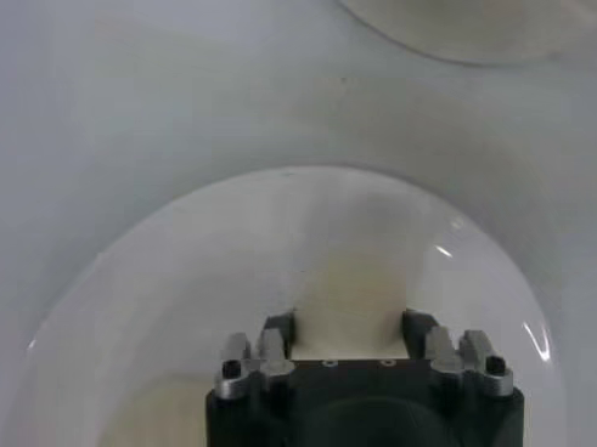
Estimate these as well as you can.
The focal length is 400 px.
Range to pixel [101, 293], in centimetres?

About 21.0 centimetres from the camera.

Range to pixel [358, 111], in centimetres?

About 24.9 centimetres from the camera.

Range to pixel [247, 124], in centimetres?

About 24.1 centimetres from the camera.

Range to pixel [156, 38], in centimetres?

About 23.6 centimetres from the camera.

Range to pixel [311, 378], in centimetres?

About 15.0 centimetres from the camera.

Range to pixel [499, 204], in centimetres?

About 26.0 centimetres from the camera.

